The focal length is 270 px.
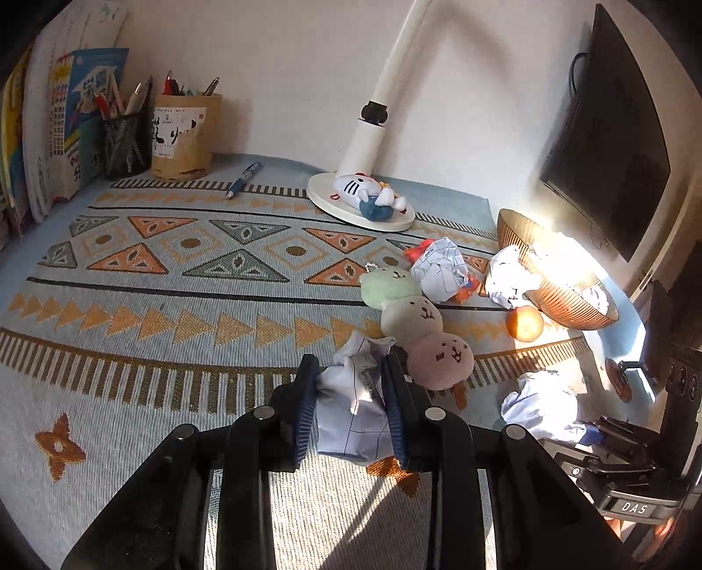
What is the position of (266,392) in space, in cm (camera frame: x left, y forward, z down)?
(4.6, 14.2, 5.7)

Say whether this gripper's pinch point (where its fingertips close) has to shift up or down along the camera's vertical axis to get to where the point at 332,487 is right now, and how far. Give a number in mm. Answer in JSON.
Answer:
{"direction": "down", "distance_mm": 64}

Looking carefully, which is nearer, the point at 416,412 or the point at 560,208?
the point at 416,412

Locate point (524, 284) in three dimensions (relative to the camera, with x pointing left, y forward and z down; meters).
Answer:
(-0.197, 0.255, -0.009)

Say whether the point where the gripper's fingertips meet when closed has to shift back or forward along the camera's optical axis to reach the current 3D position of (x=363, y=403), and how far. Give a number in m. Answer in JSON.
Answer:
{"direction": "back", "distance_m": 0.025}

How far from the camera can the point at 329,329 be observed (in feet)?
0.62

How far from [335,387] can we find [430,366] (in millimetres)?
77

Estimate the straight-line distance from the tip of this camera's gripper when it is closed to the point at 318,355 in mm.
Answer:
46

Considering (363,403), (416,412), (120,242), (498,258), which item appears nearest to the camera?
(416,412)

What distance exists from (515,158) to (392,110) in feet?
1.02

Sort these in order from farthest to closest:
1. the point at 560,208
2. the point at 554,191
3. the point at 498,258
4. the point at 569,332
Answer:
the point at 560,208 → the point at 554,191 → the point at 569,332 → the point at 498,258

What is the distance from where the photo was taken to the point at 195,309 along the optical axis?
6.51 inches

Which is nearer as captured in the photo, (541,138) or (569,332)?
(569,332)

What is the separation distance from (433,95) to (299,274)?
1.302 ft

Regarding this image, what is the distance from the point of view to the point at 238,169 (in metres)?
0.35

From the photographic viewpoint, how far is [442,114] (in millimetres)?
382

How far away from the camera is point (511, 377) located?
0.21 meters

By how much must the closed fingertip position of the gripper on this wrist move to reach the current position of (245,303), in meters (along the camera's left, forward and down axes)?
(0.074, 0.054, -0.027)

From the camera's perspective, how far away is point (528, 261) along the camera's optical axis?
278 mm

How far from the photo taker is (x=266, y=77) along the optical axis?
0.29 metres

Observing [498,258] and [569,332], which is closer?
[498,258]

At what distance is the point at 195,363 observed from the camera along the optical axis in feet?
0.45

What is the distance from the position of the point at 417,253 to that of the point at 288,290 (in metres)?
0.15

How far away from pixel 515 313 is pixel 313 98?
1.327 ft

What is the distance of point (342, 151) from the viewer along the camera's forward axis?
1.339 feet

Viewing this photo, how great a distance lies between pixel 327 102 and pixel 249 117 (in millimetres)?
123

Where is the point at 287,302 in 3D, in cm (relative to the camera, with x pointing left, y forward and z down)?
(4.5, 19.8, 0.7)
